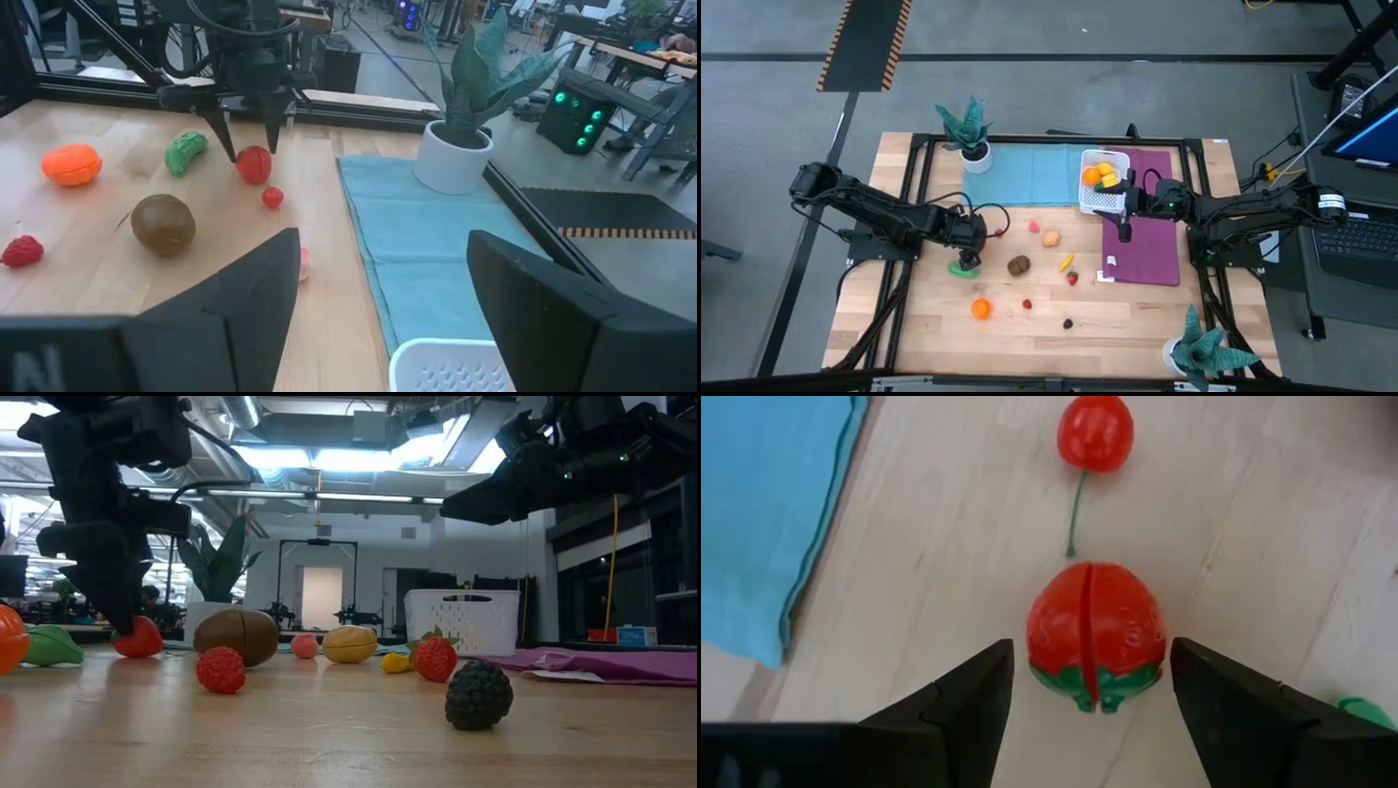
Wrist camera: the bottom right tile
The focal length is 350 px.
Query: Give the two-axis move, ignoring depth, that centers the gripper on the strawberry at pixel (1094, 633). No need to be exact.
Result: right 1 mm / up 14 mm
